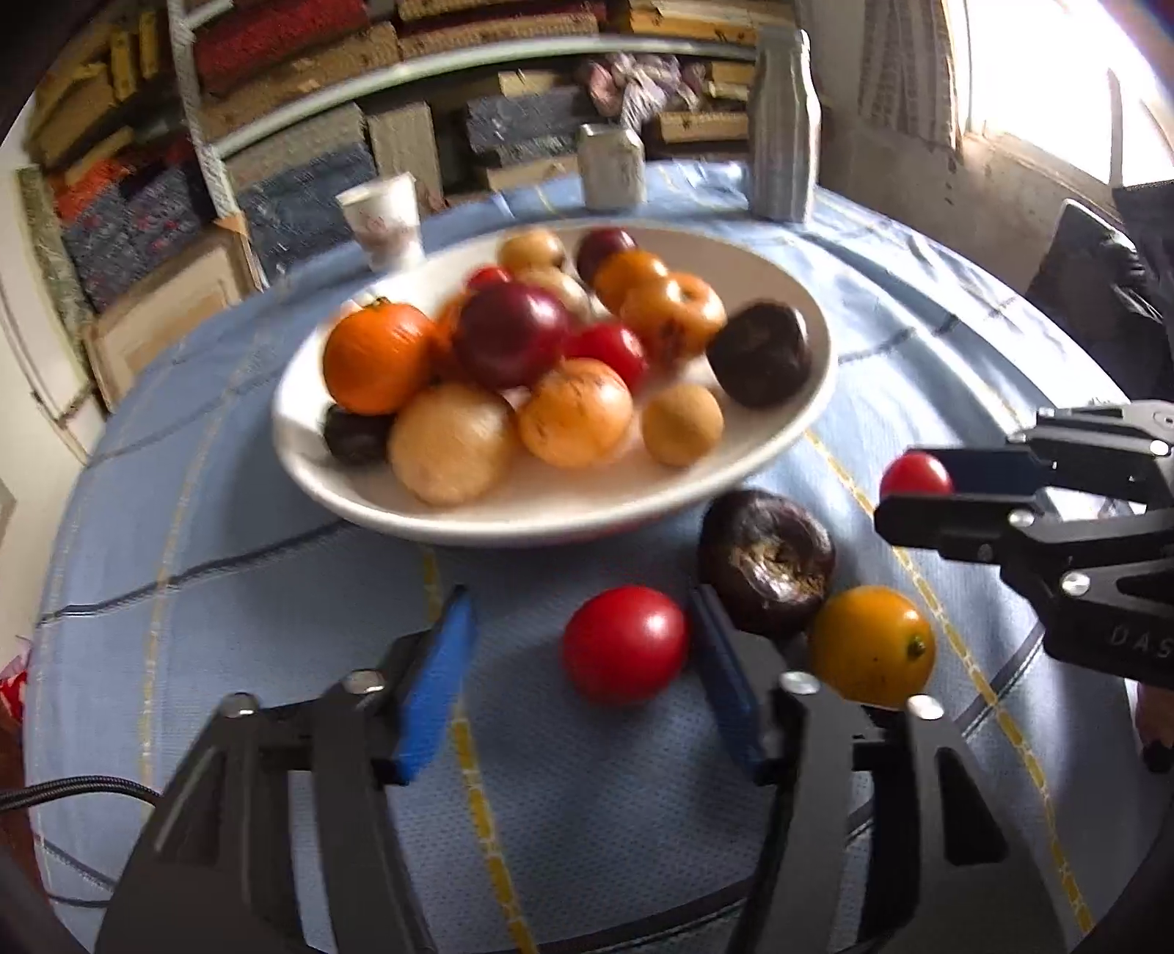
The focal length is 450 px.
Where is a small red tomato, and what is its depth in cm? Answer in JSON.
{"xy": [625, 643], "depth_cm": 9.6}
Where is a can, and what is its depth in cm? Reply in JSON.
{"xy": [609, 153], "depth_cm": 34.4}
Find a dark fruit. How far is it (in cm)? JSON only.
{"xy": [764, 555], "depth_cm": 11.7}
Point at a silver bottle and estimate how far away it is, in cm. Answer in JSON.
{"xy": [780, 140], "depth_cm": 30.1}
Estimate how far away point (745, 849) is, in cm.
8.1
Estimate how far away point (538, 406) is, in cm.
13.8
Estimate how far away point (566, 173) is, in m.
1.061
